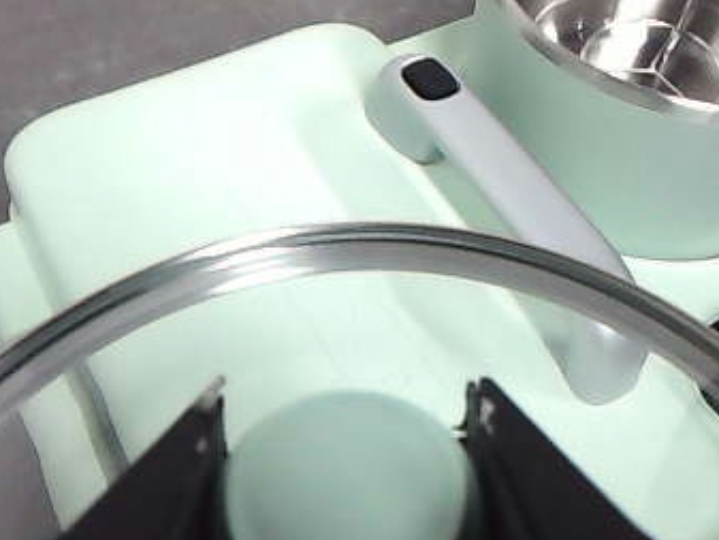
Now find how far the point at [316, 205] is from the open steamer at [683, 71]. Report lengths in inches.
That's roughly 7.5 inches.
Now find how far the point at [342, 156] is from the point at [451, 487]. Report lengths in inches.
That's roughly 10.9 inches.
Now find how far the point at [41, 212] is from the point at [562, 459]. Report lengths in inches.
That's roughly 11.2 inches.
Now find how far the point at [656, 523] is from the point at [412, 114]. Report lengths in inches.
That's roughly 6.0 inches.
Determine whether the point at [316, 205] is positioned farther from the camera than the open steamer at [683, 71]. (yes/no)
no
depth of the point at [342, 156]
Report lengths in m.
It's 0.370 meters away.
